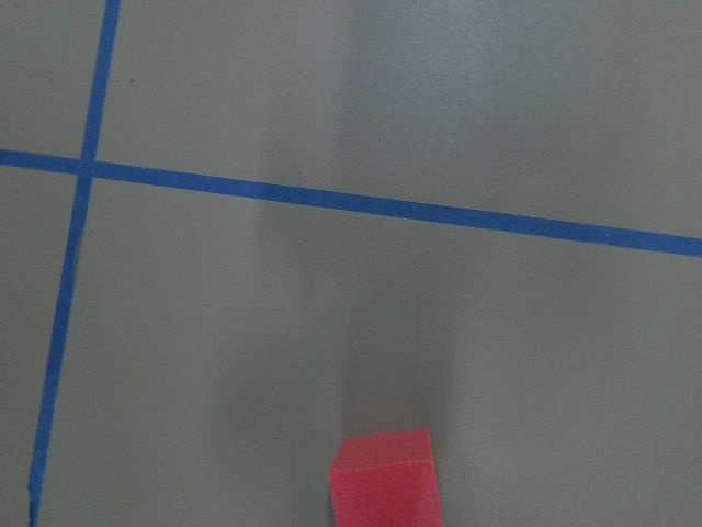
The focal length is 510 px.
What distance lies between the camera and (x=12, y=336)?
0.294 metres

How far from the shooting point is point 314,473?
0.909 ft

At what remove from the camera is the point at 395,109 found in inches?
10.85

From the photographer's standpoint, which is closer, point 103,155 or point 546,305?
point 546,305

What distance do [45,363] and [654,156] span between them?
1.164ft

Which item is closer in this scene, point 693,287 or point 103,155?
point 693,287

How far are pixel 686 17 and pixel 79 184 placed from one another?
0.343 metres

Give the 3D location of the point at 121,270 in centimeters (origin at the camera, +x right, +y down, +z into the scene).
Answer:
(-13.1, 0.5, 28.9)

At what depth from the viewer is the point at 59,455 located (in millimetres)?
290

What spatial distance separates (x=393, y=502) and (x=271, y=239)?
146 mm

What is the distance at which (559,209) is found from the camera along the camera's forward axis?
0.876ft

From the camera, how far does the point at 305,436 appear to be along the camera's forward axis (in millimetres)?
278

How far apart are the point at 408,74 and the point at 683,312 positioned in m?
0.191

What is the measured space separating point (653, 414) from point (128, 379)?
0.284 metres

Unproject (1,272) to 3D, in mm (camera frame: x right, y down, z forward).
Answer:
(-205, 7, 295)

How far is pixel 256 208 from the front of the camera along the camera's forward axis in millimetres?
282

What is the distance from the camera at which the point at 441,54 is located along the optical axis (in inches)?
10.78

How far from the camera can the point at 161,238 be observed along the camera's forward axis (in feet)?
0.941

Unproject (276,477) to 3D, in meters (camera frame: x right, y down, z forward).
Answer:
(-0.041, 0.119, 0.279)

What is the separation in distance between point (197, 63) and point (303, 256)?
0.410 ft
